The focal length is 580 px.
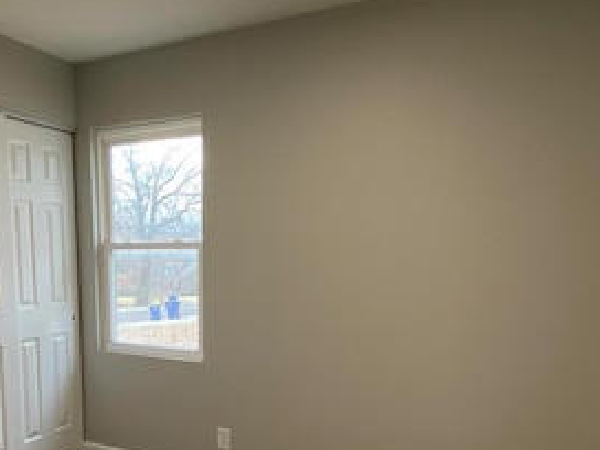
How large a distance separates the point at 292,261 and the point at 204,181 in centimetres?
67

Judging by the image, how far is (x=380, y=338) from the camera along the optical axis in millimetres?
2853

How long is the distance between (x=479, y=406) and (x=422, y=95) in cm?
140

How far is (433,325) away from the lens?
109 inches

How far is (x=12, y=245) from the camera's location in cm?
297

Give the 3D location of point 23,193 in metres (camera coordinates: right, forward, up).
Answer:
(-1.57, 3.11, 0.18)

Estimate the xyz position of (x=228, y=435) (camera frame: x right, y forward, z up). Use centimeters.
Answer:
(-41, 312, -120)

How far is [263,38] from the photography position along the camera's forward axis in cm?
313

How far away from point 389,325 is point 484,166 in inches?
31.0

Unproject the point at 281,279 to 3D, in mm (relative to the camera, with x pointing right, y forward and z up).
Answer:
(-115, 3034, -295)

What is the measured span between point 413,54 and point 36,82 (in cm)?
199

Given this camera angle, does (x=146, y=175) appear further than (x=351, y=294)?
Yes

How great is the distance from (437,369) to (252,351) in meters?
0.94

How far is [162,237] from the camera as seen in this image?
3396mm

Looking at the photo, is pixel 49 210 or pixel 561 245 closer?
pixel 561 245

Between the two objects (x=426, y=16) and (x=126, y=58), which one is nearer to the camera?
(x=426, y=16)

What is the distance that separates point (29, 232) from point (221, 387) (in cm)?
142

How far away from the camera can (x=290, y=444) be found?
9.79 feet

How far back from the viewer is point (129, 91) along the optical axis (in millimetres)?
3407

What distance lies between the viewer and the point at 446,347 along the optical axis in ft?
9.03

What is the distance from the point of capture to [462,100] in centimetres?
280
